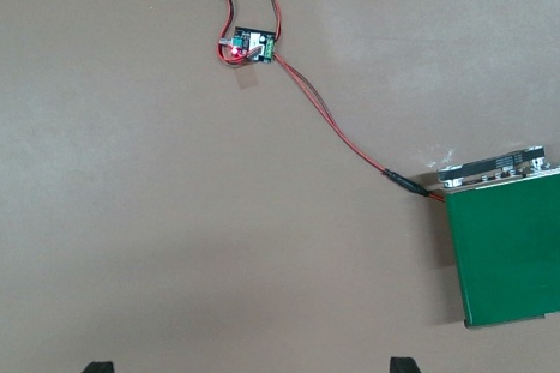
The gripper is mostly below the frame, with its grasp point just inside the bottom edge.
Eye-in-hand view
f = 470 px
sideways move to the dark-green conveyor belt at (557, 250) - 294 millimeters to the right
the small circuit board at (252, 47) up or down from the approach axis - up
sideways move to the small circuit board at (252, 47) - 28 millimeters to the left
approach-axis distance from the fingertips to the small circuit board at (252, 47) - 398 millimeters
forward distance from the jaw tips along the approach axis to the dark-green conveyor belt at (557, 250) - 317 millimeters
